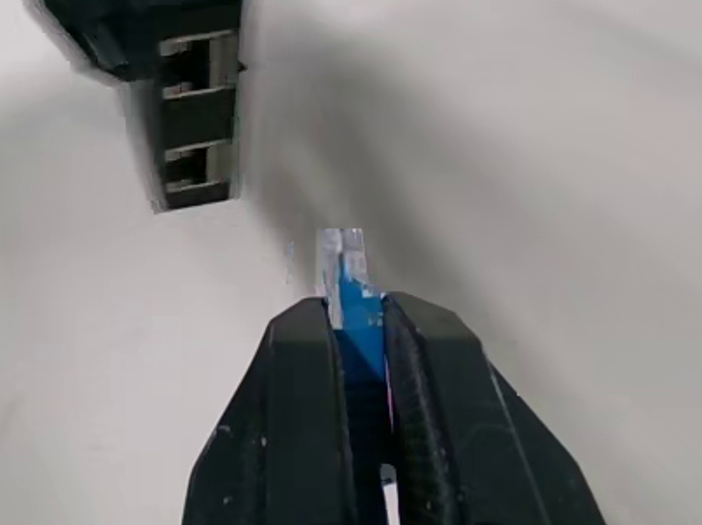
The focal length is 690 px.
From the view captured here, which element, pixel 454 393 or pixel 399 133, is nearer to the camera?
pixel 454 393

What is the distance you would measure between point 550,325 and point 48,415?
160 millimetres

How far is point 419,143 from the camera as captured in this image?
256mm

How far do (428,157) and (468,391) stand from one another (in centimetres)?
18.7

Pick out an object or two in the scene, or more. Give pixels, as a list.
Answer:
- blue Ethernet cable (346, 295)

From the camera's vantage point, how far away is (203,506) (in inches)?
2.45

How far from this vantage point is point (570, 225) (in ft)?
0.729

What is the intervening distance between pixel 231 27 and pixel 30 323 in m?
0.169

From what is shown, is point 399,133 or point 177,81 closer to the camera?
point 177,81

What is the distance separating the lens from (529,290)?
211mm

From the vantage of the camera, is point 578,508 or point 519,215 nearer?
point 578,508

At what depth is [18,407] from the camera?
0.222 m

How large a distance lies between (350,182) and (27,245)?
134mm

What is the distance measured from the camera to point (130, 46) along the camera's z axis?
0.369 feet

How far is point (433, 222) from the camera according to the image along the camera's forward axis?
0.234m

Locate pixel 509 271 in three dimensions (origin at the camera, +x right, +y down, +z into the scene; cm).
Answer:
(4.8, 0.3, 21.7)

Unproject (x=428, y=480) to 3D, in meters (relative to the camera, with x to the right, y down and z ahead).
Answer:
(0.007, 0.021, 0.066)

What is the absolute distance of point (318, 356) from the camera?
0.253 feet
